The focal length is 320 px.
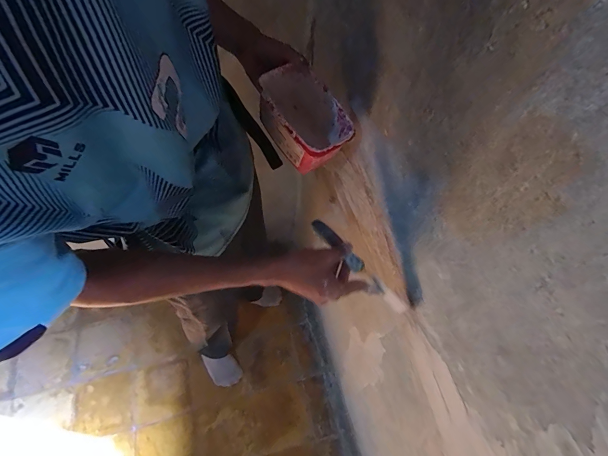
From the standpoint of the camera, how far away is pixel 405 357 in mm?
550

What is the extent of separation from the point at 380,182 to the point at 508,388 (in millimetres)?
307

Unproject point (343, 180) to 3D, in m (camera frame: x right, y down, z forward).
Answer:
(0.082, -0.098, 0.668)

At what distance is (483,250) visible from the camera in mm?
311

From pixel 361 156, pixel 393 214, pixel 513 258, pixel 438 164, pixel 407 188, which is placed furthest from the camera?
pixel 361 156

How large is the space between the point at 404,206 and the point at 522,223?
0.19 metres

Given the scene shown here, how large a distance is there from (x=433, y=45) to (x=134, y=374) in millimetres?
1359

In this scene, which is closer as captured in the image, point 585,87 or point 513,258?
point 585,87

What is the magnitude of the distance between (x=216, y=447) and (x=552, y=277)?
122.2cm

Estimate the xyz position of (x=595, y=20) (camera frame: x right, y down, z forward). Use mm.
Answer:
(166, -118, 184)

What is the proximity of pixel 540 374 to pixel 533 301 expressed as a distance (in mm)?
65

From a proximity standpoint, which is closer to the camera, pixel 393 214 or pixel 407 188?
pixel 407 188

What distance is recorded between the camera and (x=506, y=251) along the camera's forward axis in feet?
0.93

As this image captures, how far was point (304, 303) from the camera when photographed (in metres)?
1.33

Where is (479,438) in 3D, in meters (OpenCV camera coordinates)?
(0.208, 0.250, 0.382)

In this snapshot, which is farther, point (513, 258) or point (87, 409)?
point (87, 409)

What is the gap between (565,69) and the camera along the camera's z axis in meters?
0.20

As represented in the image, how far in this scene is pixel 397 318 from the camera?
53.7 centimetres

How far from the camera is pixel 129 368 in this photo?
1197 millimetres

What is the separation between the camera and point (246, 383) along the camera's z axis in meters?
1.21

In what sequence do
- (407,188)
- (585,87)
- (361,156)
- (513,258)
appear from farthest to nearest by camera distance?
(361,156), (407,188), (513,258), (585,87)

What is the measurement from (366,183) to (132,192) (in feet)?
1.19

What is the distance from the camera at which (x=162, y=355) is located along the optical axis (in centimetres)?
123.6
